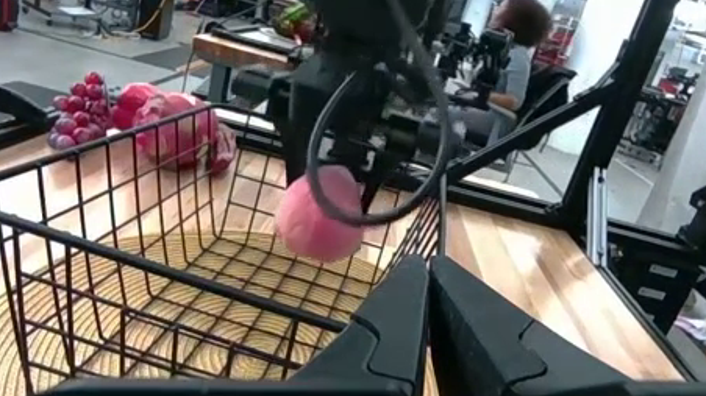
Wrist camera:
Behind the point at x=36, y=187, at a greater camera distance, sits the point at x=513, y=231, by 0.7 ft.
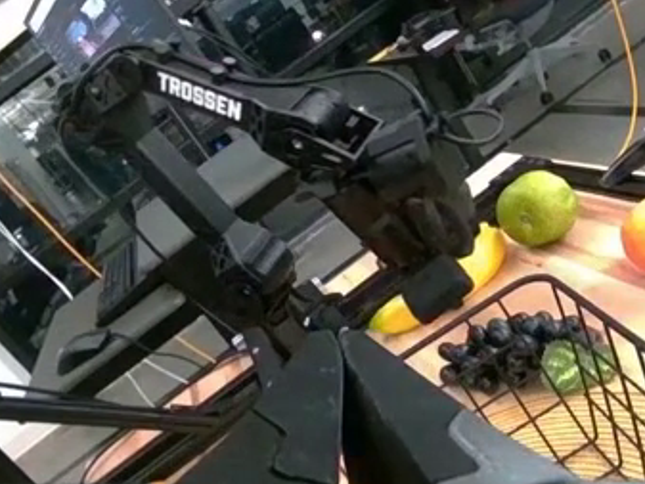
Behind the point at x=521, y=222, at a greater camera distance, sits the point at x=173, y=395, by 0.8 ft.
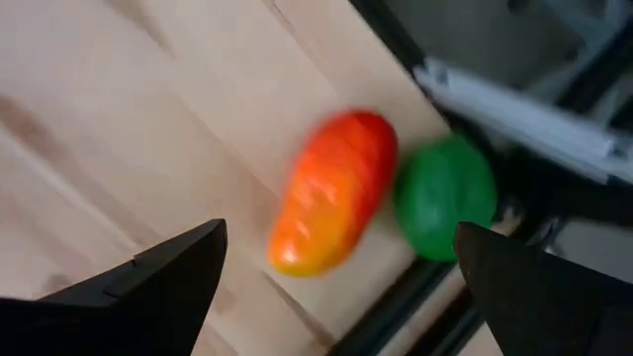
Behind the point at x=168, y=256, at a greater camera distance, sits the point at x=146, y=55, by 0.5 ft.
